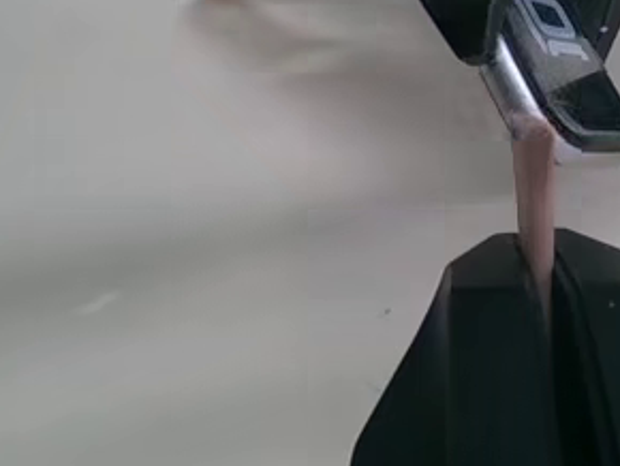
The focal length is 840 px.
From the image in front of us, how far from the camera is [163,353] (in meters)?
0.18

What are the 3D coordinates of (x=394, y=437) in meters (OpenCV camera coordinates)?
(0.007, 0.016, 0.069)

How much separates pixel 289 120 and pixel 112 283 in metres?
0.05

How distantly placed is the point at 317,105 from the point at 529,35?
8.2 centimetres

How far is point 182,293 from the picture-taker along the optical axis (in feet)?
0.60

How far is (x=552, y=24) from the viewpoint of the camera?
0.13m

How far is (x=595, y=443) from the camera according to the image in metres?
0.06

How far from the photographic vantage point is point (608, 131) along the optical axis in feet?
0.40

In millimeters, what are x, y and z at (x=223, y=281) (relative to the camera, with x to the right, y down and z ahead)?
(-18, 10, 183)

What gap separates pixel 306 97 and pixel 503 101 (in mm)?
88

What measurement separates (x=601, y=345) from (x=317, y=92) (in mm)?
142

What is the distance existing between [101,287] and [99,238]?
0.01m

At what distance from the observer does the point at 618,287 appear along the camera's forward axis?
0.245ft

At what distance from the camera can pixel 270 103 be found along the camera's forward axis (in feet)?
0.66

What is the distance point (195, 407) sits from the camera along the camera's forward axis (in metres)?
0.17

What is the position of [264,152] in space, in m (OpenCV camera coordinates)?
(-0.010, -0.019, 0.196)

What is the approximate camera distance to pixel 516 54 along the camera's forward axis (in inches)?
4.81
